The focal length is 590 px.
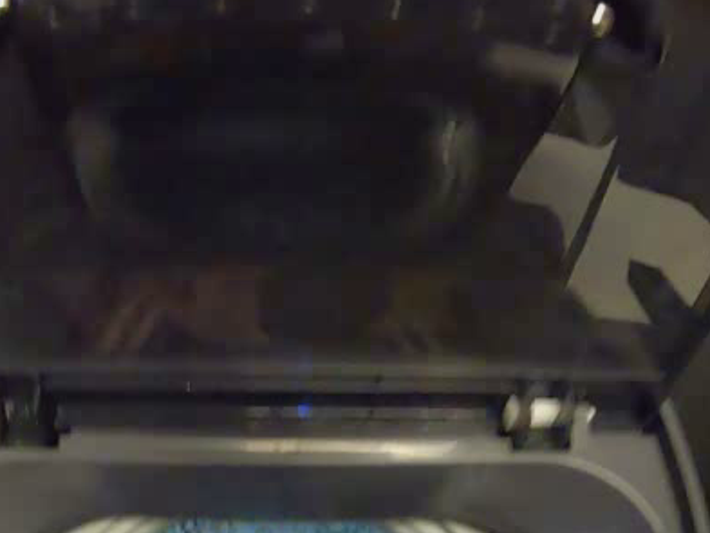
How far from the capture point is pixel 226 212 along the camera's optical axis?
0.595 feet

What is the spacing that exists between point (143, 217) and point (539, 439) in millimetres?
190

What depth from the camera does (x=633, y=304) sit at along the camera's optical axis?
0.712 ft

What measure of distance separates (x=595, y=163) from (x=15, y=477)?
0.26 m

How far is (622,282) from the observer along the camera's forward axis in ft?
0.69

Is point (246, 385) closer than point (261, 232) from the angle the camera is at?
No

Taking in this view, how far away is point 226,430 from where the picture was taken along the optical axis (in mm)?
227

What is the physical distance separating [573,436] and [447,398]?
0.203 feet

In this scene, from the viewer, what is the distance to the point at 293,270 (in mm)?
198

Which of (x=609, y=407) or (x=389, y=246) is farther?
(x=609, y=407)

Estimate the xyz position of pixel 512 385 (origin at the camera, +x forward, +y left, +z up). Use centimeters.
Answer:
(24.3, -6.8, -5.6)

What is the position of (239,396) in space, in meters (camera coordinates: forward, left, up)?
(0.233, 0.047, -0.060)

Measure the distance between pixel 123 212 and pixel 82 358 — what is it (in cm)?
8.1

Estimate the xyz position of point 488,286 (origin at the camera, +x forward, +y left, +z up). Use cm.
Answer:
(20.8, -4.7, -0.7)

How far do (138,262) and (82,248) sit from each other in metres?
0.02

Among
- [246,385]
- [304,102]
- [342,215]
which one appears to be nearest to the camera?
[304,102]

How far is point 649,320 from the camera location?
0.731ft

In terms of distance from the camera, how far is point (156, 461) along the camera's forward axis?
8.40 inches

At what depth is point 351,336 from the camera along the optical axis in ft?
0.72

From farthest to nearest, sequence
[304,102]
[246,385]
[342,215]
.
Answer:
[246,385] → [342,215] → [304,102]

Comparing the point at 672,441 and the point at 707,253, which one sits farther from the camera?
the point at 672,441

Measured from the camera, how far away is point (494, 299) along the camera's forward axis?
212mm

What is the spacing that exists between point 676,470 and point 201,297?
0.23 meters
